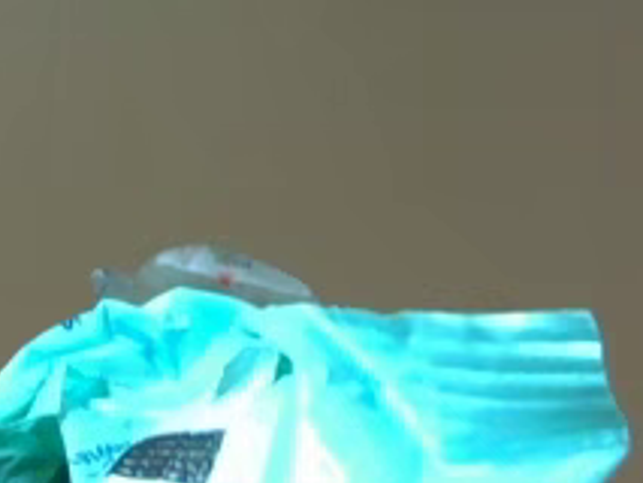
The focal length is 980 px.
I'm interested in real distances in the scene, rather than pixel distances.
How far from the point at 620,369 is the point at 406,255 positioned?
119 mm

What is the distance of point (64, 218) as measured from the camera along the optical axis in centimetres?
54.4

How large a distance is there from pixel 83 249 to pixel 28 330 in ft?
0.235

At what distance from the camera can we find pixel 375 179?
498 millimetres

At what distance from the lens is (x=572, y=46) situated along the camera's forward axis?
0.451 m

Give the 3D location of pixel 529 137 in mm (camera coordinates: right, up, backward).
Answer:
(97, 50, -473)

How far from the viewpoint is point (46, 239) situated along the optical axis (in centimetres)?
55.2

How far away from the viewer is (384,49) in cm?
47.0

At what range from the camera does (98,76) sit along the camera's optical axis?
0.503 m

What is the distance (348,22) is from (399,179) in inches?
3.26

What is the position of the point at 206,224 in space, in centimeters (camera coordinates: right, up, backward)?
(-6.3, 0.9, -52.8)

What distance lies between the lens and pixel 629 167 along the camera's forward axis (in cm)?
46.9

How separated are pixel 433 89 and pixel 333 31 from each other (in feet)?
0.181

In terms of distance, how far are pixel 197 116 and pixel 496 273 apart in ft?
0.560

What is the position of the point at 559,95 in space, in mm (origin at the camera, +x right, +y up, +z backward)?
(109, 68, -462)

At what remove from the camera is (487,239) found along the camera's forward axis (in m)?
0.499

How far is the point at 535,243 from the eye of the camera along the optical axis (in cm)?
49.4
